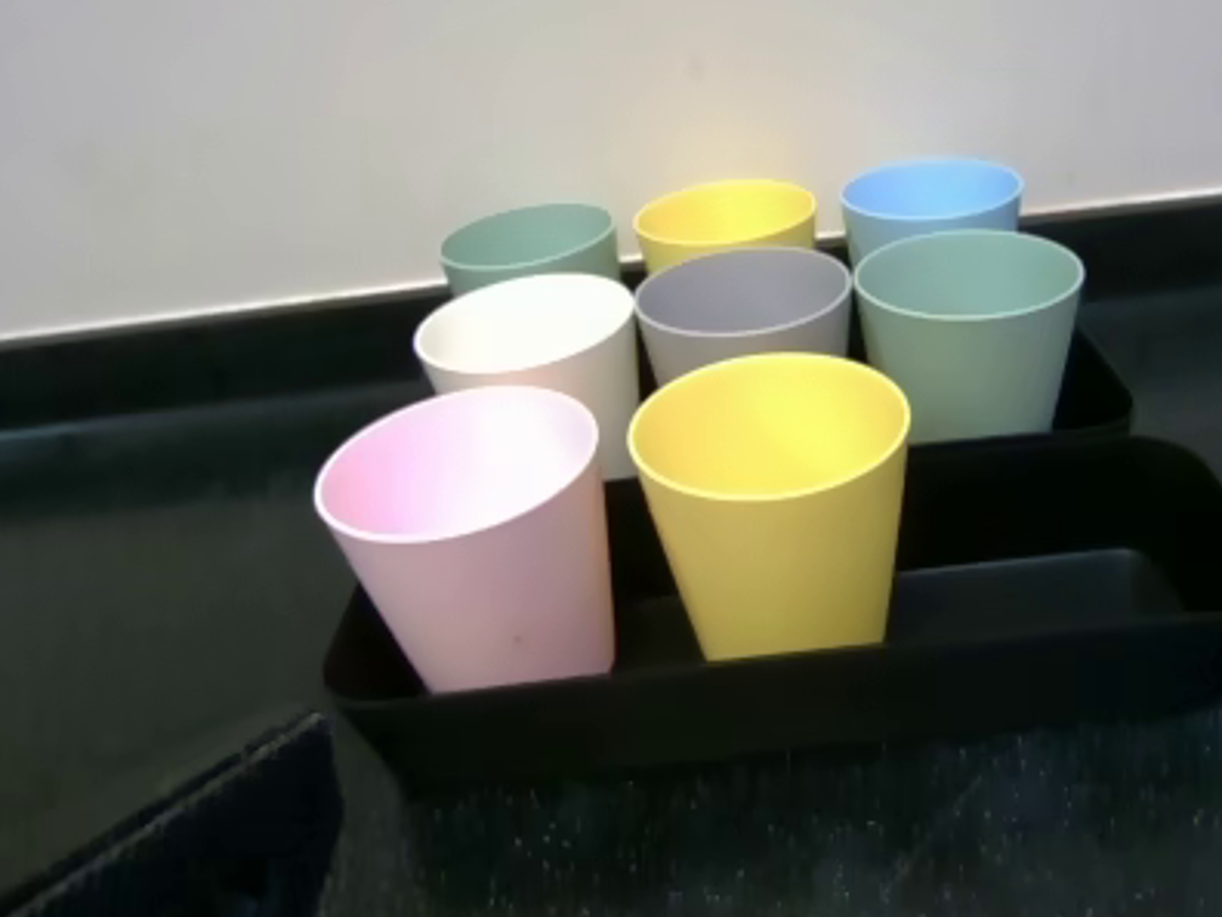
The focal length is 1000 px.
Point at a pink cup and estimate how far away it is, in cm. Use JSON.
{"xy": [461, 486], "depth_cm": 29.6}
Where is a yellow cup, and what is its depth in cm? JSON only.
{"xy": [769, 433], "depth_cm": 30.4}
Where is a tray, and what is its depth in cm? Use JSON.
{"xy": [1084, 588], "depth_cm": 32.9}
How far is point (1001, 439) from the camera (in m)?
0.323
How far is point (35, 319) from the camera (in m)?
0.496
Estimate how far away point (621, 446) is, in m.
0.355
